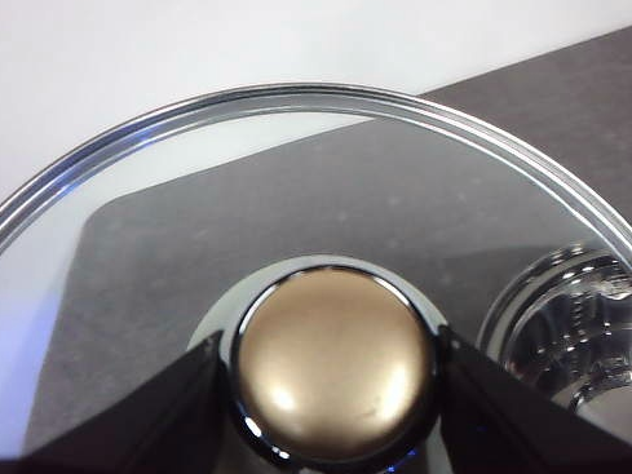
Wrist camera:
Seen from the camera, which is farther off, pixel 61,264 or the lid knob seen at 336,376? pixel 61,264
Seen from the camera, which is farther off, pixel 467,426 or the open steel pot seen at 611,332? open steel pot seen at 611,332
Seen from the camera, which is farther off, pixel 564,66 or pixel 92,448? pixel 564,66
